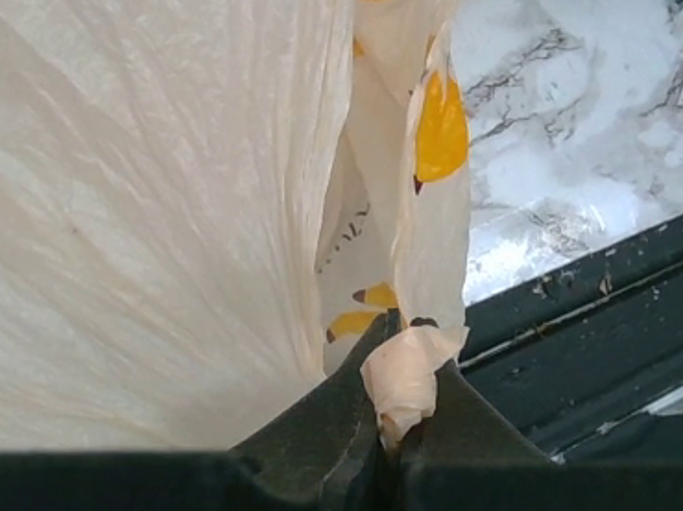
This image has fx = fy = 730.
Which is nearer in depth, pixel x=442, y=93 or pixel x=571, y=445? pixel x=442, y=93
which one closer to camera, pixel x=510, y=30 or the crinkly pale-orange plastic bag at x=83, y=106? the crinkly pale-orange plastic bag at x=83, y=106
What's the camera depth reading for pixel x=390, y=392? 4.1 in
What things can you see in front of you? I can see a thin, crinkly plastic bag with printed shapes on it, a marbled surface, a dark scuffed edge and my gripper's fingers.
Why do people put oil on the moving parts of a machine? Oil reduces friction, so the parts move smoothly and wear out more slowly.
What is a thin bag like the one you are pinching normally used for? It is normally used for carrying things such as shopping.
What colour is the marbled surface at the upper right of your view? White and grey
